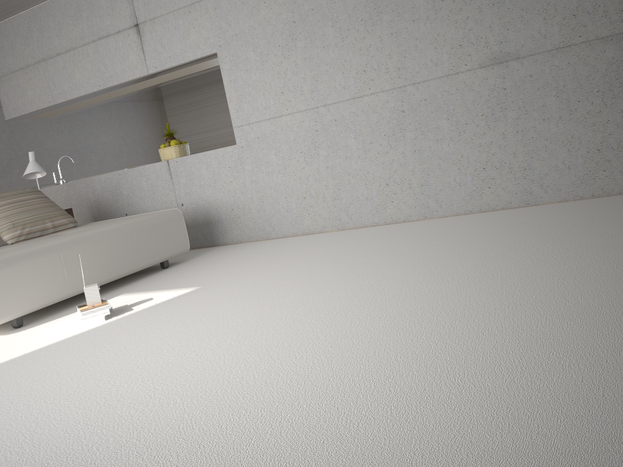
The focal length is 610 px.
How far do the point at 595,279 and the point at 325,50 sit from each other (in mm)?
3500

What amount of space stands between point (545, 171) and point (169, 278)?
3194 millimetres

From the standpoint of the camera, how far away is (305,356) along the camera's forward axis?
2.55 meters

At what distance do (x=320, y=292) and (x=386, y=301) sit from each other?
59 cm

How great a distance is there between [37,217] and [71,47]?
2.27m

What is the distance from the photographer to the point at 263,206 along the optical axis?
6.17 meters

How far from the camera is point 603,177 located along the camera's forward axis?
4.66m

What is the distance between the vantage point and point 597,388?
1775mm

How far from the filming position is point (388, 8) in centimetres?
513

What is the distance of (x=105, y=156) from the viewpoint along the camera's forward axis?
10.3 m

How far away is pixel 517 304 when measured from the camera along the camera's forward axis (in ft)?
8.62

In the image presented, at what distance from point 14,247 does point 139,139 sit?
6.19m

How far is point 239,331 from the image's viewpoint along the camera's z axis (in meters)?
3.12

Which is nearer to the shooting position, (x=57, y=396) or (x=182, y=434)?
(x=182, y=434)

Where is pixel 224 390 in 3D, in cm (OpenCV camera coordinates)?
(-33, 59, 237)

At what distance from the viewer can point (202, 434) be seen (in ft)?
6.64

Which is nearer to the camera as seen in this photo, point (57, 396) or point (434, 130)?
point (57, 396)

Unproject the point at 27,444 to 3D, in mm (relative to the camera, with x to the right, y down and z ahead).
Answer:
(-1018, 753, 2255)

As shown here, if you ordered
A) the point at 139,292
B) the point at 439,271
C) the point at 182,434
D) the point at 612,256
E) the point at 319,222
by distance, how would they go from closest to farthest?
the point at 182,434 < the point at 612,256 < the point at 439,271 < the point at 139,292 < the point at 319,222

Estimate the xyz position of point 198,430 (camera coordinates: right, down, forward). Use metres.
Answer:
(-0.37, 0.64, 2.06)

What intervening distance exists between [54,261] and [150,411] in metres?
2.67

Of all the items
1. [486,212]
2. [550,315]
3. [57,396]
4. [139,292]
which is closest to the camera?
[550,315]

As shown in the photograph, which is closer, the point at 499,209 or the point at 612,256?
the point at 612,256
